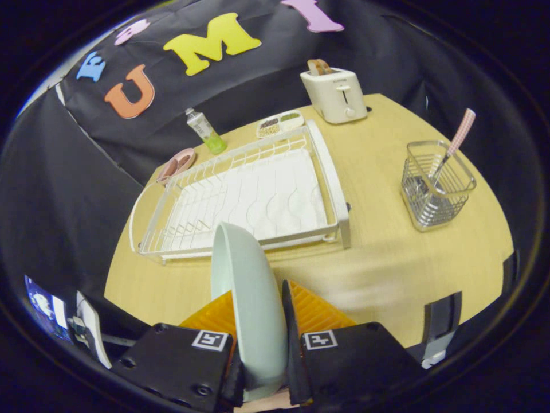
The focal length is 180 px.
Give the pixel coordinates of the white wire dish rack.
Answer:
(247,198)

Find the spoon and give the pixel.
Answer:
(453, 146)

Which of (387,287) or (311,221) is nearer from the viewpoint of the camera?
(387,287)

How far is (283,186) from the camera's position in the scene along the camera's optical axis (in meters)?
0.355

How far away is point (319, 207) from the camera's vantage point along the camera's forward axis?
287mm

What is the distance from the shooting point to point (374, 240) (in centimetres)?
22.2

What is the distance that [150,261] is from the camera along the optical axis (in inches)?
15.20

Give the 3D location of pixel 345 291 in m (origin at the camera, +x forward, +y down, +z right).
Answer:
(0.191, 0.118, 0.087)

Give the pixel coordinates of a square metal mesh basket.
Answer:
[436, 186]

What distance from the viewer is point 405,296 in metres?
0.149

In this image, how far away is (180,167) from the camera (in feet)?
2.158

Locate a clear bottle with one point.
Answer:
(206, 131)

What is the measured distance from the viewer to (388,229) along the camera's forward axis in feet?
0.733

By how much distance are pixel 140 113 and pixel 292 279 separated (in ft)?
3.275

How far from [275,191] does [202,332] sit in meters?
0.311

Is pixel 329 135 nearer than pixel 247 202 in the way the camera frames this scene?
No

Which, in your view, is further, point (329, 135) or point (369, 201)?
point (329, 135)

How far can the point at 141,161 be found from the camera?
824 millimetres

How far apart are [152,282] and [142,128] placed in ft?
2.735

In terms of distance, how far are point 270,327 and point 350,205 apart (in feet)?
0.807

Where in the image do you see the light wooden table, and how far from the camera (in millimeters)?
(385, 275), 183 millimeters

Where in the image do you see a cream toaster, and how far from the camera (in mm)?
[334,93], 357 mm

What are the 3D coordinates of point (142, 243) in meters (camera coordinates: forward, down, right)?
(0.309, 0.088, -0.278)
